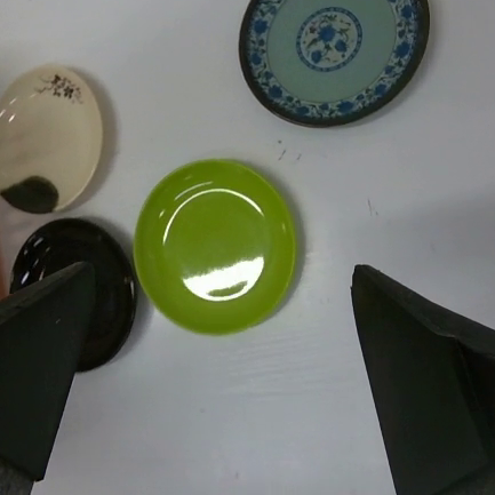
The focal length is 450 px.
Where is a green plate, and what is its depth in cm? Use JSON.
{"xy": [214, 238], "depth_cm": 39.7}
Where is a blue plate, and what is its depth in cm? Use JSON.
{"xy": [336, 23], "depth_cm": 36.9}
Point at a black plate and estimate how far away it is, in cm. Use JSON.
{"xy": [64, 242], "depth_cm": 44.3}
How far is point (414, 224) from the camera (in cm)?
34.6
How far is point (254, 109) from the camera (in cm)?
39.4
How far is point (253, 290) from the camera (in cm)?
38.1
